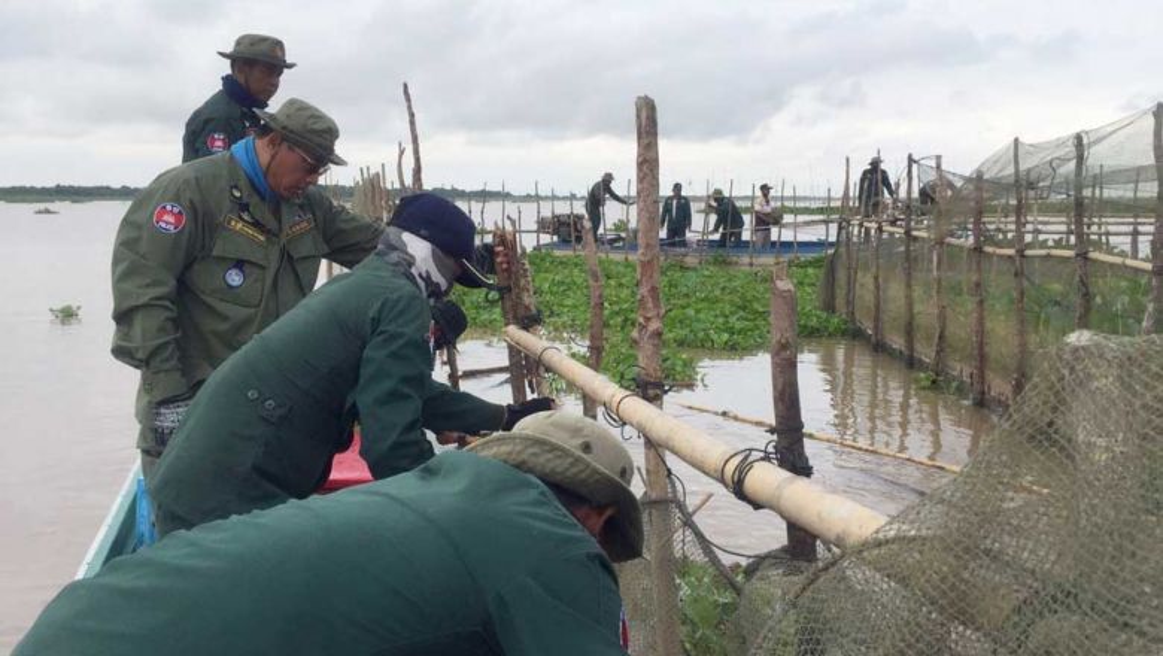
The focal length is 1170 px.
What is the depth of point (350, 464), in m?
4.830
